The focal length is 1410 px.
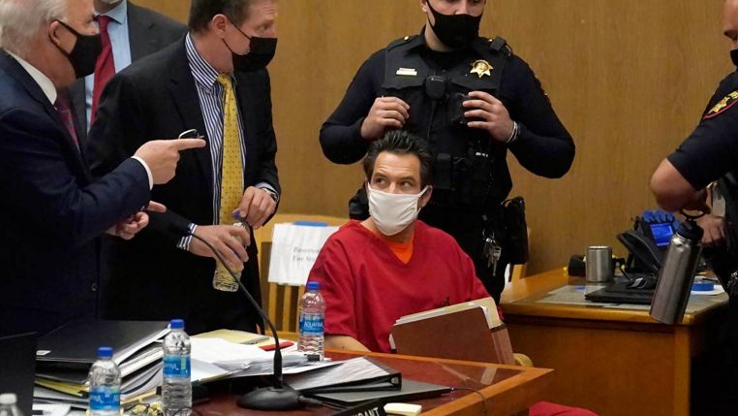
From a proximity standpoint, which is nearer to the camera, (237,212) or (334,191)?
(237,212)

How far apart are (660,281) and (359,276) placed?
97 cm

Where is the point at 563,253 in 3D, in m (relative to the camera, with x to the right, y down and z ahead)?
(0.75, 0.18, 5.45)

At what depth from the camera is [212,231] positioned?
139 inches

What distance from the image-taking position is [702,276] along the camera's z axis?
4848 mm

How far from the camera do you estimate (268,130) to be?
3947 millimetres

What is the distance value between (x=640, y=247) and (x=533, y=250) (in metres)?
0.75

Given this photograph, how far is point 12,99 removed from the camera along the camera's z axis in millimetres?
2985

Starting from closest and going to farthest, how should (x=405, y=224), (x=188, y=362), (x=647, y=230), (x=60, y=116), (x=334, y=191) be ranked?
(x=188, y=362) < (x=60, y=116) < (x=405, y=224) < (x=647, y=230) < (x=334, y=191)

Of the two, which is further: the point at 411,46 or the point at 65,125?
the point at 411,46

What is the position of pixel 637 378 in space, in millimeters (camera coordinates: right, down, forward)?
(819, 519, 4267)

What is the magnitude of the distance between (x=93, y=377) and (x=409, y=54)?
7.51 feet

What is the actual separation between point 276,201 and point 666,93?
2.01 meters

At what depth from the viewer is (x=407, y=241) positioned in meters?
3.84

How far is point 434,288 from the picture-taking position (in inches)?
149

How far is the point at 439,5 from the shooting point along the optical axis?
429cm

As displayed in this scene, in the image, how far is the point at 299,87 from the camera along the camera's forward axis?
231 inches

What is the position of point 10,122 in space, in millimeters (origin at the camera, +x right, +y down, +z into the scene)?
(-754, -179, 2962)

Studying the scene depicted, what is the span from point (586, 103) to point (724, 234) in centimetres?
135

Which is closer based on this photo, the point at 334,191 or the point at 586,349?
the point at 586,349

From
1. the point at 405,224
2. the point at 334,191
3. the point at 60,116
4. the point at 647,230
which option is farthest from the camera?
the point at 334,191

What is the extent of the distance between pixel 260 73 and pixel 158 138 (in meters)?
0.44

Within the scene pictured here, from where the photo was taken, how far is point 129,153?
3.75 m
